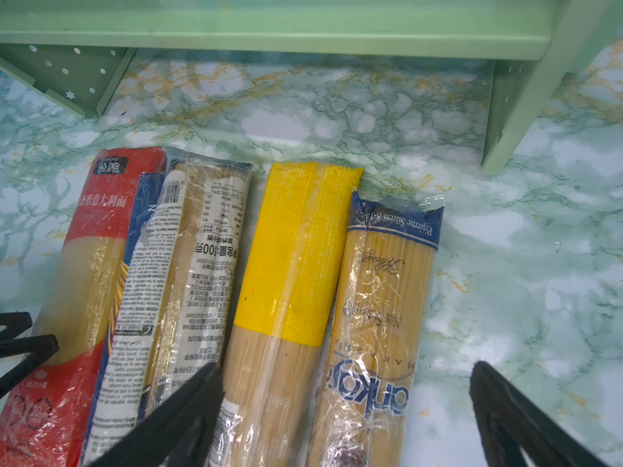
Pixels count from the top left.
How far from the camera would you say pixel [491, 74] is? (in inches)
Roughly 9.1 in from the viewpoint.
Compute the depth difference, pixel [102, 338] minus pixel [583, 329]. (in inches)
Roughly 4.1 in.
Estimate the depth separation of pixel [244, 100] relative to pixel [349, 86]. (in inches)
It's 1.7 in deeper.
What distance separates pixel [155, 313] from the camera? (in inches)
It's roughly 8.0 in from the lens.
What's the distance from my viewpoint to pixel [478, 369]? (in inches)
The depth is 3.4 in.
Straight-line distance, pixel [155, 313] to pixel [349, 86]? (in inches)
10.5 in or so.
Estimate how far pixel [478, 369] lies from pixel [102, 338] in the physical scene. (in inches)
The distance is about 12.1 in.
